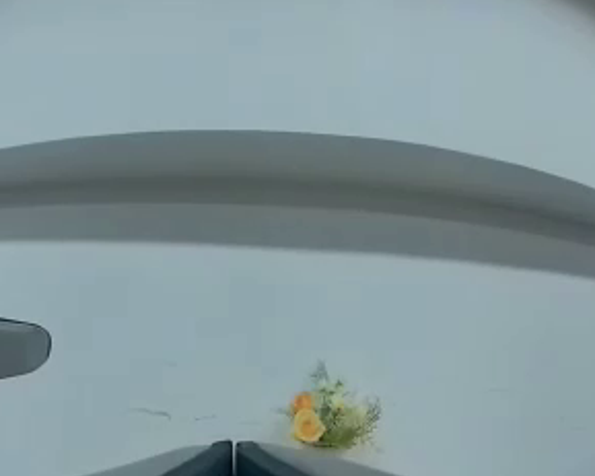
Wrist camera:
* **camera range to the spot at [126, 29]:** 63.9 centimetres
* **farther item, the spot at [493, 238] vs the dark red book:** no dark red book in view
